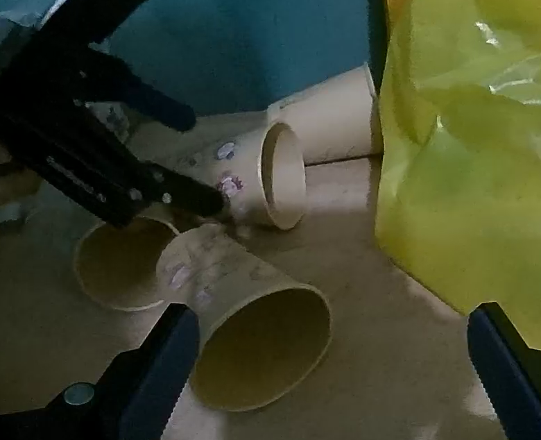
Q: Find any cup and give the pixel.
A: 256,329
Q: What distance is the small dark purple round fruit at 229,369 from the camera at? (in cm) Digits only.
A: not found
